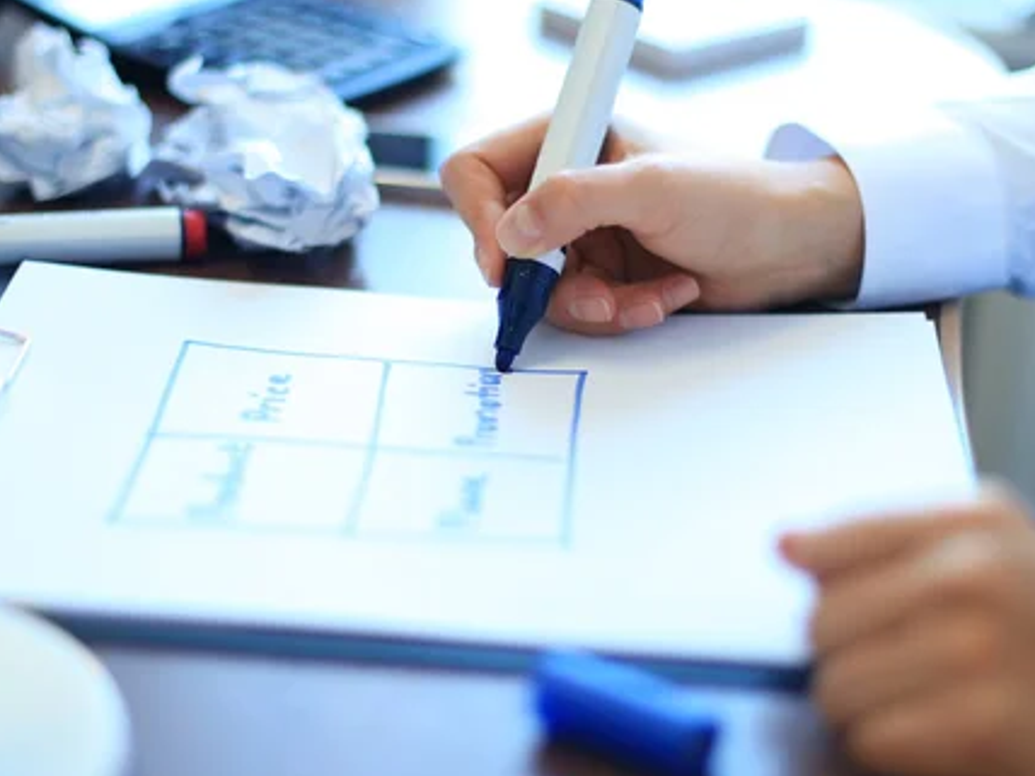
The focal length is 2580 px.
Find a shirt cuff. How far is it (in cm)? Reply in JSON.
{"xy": [915, 201], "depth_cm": 83.5}
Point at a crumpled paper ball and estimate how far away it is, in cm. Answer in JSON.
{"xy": [269, 155], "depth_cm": 84.4}
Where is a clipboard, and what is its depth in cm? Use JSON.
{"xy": [230, 632], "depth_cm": 65.3}
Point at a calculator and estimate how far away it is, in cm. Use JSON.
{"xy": [223, 18], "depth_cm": 101.7}
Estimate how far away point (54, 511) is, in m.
0.69
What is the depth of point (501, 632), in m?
0.66
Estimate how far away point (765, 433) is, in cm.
73.4
